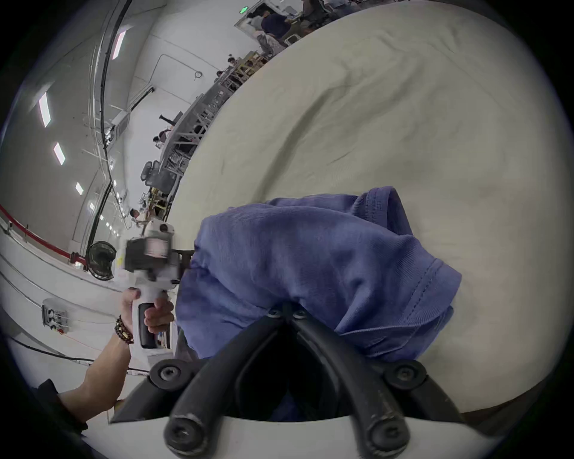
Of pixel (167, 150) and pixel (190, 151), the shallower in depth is pixel (167, 150).
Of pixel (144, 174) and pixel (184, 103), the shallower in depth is pixel (144, 174).
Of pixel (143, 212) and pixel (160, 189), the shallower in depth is pixel (160, 189).
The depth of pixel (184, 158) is 2.4 meters.
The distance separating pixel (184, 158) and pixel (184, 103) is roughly 6.6 meters.
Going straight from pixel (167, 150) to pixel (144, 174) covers 1.9 meters.
